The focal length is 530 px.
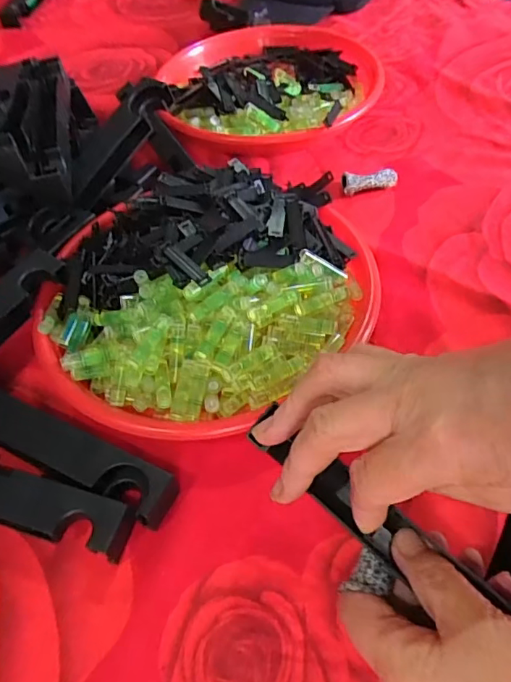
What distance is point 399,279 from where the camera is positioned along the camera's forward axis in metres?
0.422

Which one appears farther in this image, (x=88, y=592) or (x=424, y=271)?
(x=424, y=271)

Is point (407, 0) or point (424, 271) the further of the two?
point (407, 0)

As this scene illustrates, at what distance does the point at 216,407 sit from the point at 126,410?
0.199 ft

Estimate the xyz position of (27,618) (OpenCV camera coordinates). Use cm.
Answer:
(-12.8, 15.6, 29.8)

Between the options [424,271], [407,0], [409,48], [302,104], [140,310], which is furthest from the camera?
[407,0]

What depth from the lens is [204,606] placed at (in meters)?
0.294

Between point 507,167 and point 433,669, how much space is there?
0.453m

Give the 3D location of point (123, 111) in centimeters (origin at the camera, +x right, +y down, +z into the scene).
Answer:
(-12.1, -21.1, 48.7)

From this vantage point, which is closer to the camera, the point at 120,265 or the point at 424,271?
the point at 120,265

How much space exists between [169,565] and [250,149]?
0.396 m

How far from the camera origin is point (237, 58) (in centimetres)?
65.5

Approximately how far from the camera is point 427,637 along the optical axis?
216 mm

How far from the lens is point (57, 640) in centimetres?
28.9

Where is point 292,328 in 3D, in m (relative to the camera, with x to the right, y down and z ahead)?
(0.025, -0.009, 0.367)

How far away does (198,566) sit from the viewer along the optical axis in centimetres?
30.7

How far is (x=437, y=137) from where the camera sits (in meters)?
0.542

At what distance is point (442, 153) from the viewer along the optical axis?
52.1cm

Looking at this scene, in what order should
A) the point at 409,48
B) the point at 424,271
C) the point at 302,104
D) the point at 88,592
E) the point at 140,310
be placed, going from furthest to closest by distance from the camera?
1. the point at 409,48
2. the point at 302,104
3. the point at 424,271
4. the point at 140,310
5. the point at 88,592

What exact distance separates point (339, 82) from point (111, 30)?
360 mm

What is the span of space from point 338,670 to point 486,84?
0.607 meters

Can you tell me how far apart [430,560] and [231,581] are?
0.115 meters

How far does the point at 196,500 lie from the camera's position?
0.330 metres
